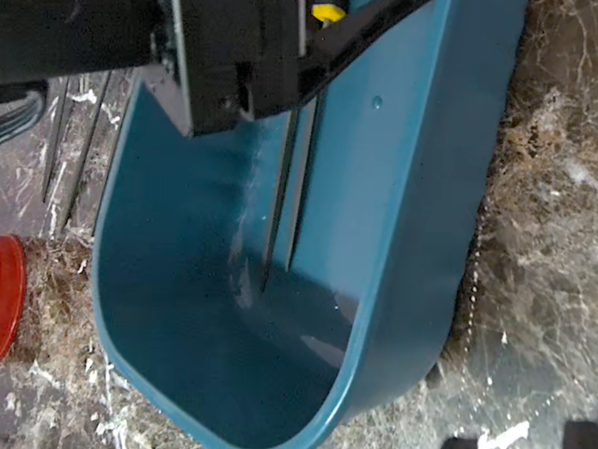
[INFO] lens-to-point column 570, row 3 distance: 0.20 m.
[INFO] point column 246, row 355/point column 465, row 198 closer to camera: Point column 465, row 198.
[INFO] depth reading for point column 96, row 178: 0.46 m.
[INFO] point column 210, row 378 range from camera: 0.26 m.
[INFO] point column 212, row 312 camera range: 0.31 m.
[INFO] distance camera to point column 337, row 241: 0.28 m.
